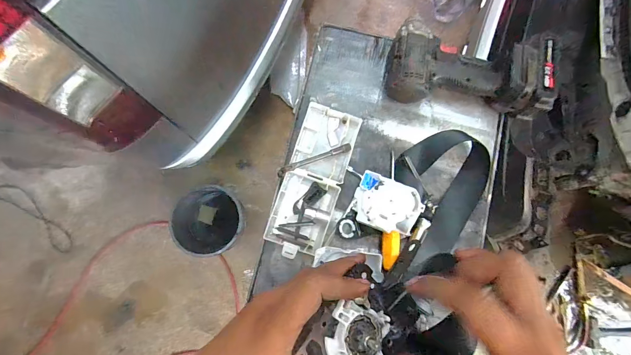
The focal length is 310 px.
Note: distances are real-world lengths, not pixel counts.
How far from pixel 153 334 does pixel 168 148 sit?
809mm

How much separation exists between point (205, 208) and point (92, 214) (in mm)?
507

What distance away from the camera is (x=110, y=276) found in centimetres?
137.5

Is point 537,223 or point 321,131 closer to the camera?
point 321,131

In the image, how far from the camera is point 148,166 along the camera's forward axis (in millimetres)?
1262

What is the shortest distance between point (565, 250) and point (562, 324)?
0.324 metres

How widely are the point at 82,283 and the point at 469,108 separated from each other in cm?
160.5

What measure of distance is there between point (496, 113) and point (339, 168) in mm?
266

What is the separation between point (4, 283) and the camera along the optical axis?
1.220 meters

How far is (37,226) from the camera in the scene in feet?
4.369

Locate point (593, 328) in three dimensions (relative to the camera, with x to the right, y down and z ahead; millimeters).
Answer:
(1204, 654, 1327)

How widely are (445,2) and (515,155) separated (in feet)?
3.395

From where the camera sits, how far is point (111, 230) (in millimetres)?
1305

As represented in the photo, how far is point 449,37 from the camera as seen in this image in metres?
1.559

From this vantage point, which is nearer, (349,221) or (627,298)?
(349,221)

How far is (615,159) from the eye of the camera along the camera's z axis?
76.0cm

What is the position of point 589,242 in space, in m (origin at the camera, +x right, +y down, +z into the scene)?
(1.222, 0.292, 1.370)

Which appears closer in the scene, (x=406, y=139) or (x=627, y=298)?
(x=406, y=139)

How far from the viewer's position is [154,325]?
1.332 meters

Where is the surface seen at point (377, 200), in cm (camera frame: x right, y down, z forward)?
(8.9, 3.2, 43.7)

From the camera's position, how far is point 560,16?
941mm

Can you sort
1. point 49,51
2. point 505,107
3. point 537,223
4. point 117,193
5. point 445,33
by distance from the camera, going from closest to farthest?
1. point 505,107
2. point 49,51
3. point 537,223
4. point 117,193
5. point 445,33

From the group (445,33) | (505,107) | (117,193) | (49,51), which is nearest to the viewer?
(505,107)
